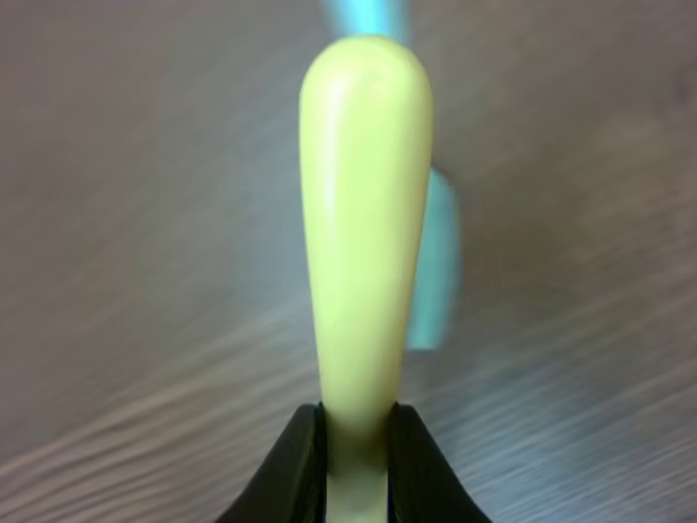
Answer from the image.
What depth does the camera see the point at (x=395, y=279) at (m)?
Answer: I'd estimate 0.085 m.
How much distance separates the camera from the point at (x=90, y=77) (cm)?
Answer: Roughly 20.8 cm from the viewpoint.
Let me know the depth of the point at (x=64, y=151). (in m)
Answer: Maybe 0.214 m.
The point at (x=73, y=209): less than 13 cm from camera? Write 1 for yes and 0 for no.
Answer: 0
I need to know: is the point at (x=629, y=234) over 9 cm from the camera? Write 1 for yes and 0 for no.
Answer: 1
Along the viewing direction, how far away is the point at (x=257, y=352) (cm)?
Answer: Around 21.6 cm.
